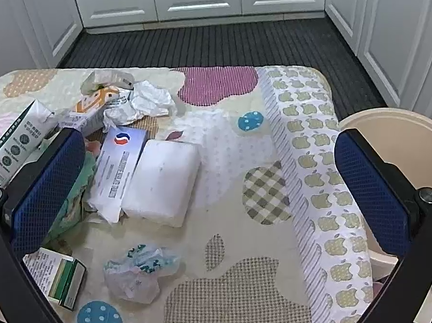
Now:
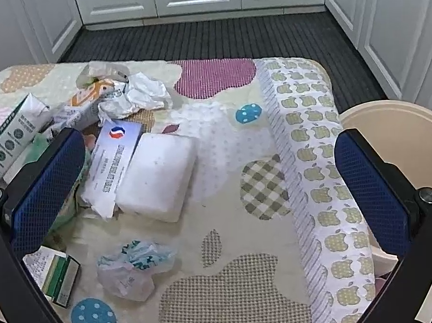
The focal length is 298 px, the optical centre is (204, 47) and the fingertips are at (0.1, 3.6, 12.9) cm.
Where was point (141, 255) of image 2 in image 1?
[147, 259]
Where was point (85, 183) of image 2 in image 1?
[91, 189]
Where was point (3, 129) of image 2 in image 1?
[9, 134]
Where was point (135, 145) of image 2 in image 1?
[140, 151]
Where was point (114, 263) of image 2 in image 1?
[120, 267]
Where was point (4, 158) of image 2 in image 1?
[9, 163]
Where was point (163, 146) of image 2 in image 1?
[168, 152]
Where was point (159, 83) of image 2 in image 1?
[164, 92]
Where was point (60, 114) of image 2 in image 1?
[66, 120]
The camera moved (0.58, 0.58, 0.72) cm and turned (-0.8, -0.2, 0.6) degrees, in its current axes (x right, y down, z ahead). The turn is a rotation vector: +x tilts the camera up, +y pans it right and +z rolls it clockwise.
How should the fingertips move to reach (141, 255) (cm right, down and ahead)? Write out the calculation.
Same point in image 1: (147, 259)
Lens distortion: too large to triangulate
Depth: about 19.1 cm
Right of the camera: about -5.0 cm
Down from the camera: about 16.6 cm
From the fingertips = (right, down, depth) - fingertips = (-5.0, 16.6, 19.1) - (0.1, 3.6, 12.9) = (-5.1, 13.0, 6.2) cm
Would the fingertips close on that exact spot? no
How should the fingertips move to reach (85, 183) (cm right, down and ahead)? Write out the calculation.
Same point in image 1: (91, 189)
Lens distortion: too large to triangulate
Depth: about 25.6 cm
Right of the camera: about -11.8 cm
Down from the camera: about 13.5 cm
From the fingertips = (right, down, depth) - fingertips = (-11.8, 13.5, 25.6) - (0.1, 3.6, 12.9) = (-11.9, 9.9, 12.7) cm
Would the fingertips close on that exact spot? no
